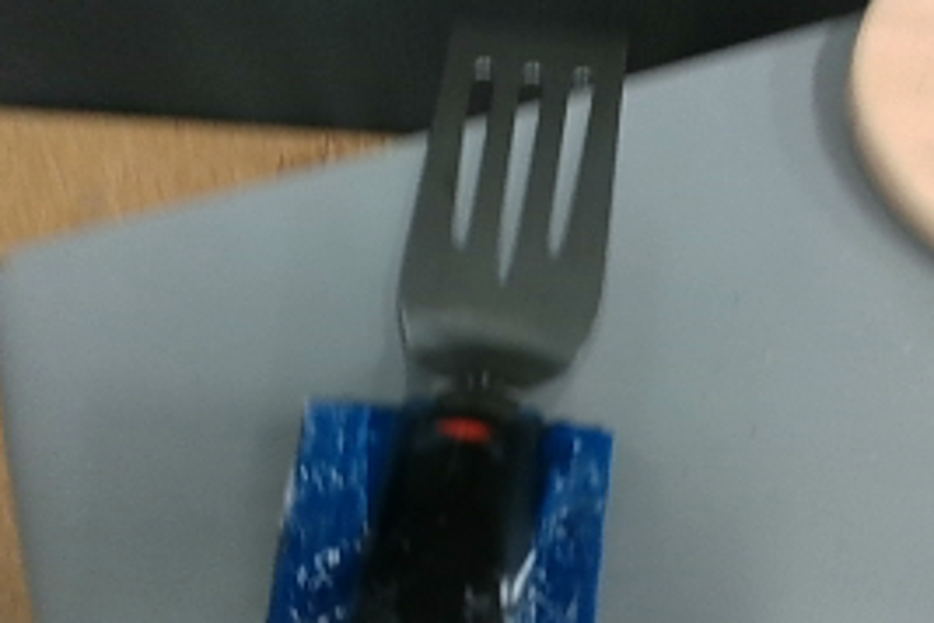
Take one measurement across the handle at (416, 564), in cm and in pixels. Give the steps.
Actual size ≈ 1.9 cm
Opposite edges: (371, 553), (496, 584)
Size in the image = sqrt((496 - 371)^2 + (584 - 553)^2) = 129 px
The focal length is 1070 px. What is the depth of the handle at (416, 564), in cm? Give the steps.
Depth = focal length * actual size / size in the image = 1070 * 1.9 / 129 = 15.8 cm
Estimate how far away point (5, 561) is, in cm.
43.8
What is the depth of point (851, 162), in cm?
24.1
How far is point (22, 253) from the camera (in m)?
0.229
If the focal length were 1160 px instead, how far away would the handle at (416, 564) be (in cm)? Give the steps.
Depth = focal length * actual size / size in the image = 1160 * 1.9 / 129 = 17.1 cm
